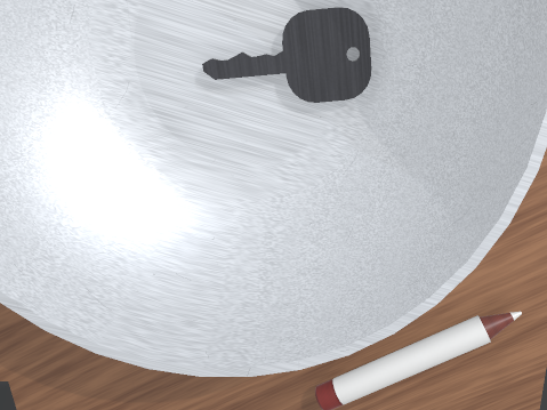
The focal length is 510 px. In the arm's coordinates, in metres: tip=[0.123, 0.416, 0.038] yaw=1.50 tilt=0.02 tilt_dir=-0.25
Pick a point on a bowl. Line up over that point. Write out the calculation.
Bowl: at (202, 174)
Where the gripper would land: (301, 255)
Error right in the image ≈ -0.033 m
Error up in the image ≈ 0.024 m
Image right, in the arm's axes = (cos(yaw), sin(yaw)) = (cos(1.50), sin(1.50)) = (0.071, 0.997)
Image up, in the arm's axes = (-sin(yaw), cos(yaw)) = (-0.997, 0.071)
Move = error right × image right + error up × image up = -0.033 × (0.071, 0.997) + 0.024 × (-0.997, 0.071) = (-0.026, -0.031) m
New position = tip + move = (0.123, 0.416) + (-0.026, -0.031) = (0.097, 0.385) m
Length of the move = √((-0.026)² + (-0.031)²) = 0.040 m
Lined up before moving (within 0.02 m)? 0.040 ≥ 0.02, so no
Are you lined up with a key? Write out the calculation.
Key: at (311, 56)
Where the gripper would land: (301, 255)
Error right in the image ≈ 0.005 m
Error up in the image ≈ 0.060 m
Image right, in the arm's axes = (cos(yaw), sin(yaw)) = (cos(1.50), sin(1.50)) = (0.071, 0.997)
Image up, in the arm's axes = (-sin(yaw), cos(yaw)) = (-0.997, 0.071)
Move = error right × image right + error up × image up = 0.005 × (0.071, 0.997) + 0.060 × (-0.997, 0.071) = (-0.059, 0.009) m
New position = tip + move = (0.123, 0.416) + (-0.059, 0.009) = (0.064, 0.425) m
Length of the move = √((-0.059)² + 0.009²) = 0.060 m
Lined up (within 0.02 m)? 0.060 ≥ 0.02, so no
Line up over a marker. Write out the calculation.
Marker: at (411, 360)
Where the gripper would land: (301, 255)
Error right in the image ≈ 0.040 m
Error up in the image ≈ -0.048 m
Image right, in the arm's axes = (cos(yaw), sin(yaw)) = (cos(1.50), sin(1.50)) = (0.071, 0.997)
Image up, in the arm's axes = (-sin(yaw), cos(yaw)) = (-0.997, 0.071)
Move = error right × image right + error up × image up = 0.040 × (0.071, 0.997) + (-0.048) × (-0.997, 0.071) = (0.051, 0.036) m
New position = tip + move = (0.123, 0.416) + (0.051, 0.036) = (0.174, 0.452) m
Length of the move = √(0.051² + 0.036²) = 0.062 m
Lined up before moving (within 0.02 m)? 0.062 ≥ 0.02, so no
